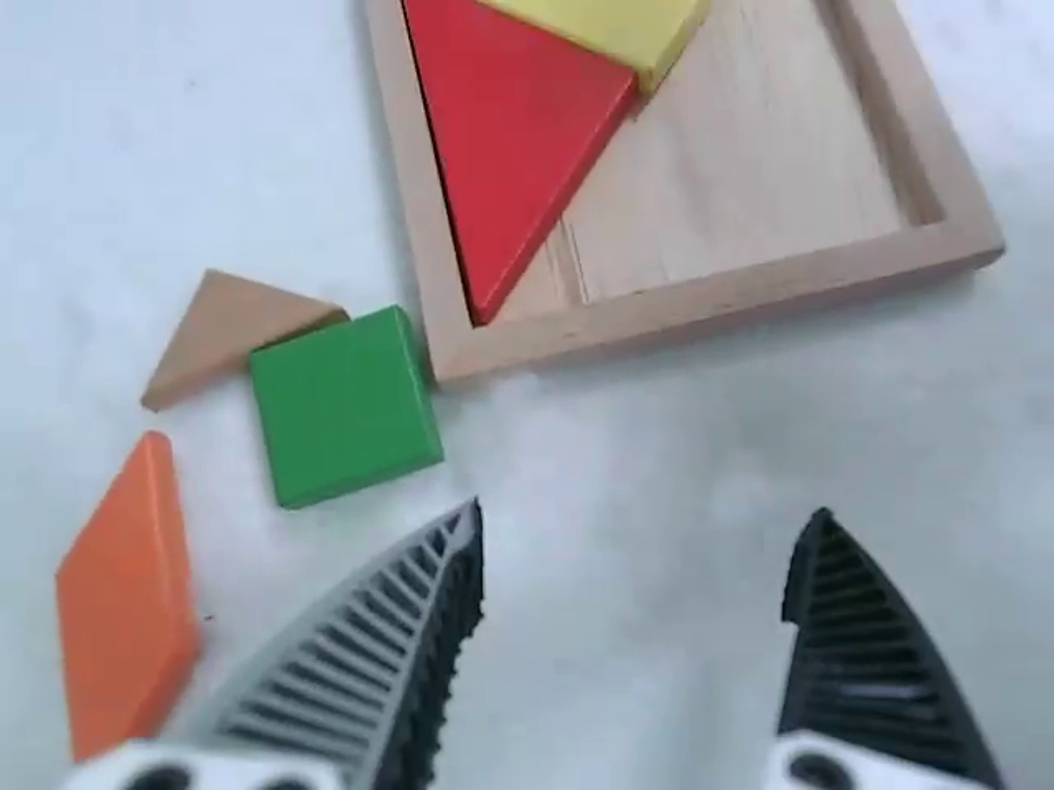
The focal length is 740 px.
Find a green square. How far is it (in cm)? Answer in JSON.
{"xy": [341, 394], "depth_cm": 15.2}
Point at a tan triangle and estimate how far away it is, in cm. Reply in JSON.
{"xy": [236, 316], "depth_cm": 16.1}
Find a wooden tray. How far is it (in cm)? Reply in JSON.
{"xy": [792, 176], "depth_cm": 16.1}
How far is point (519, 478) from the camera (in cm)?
15.1
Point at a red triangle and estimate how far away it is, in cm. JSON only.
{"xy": [524, 106], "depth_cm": 16.7}
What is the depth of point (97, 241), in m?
0.180
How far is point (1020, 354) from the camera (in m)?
0.146
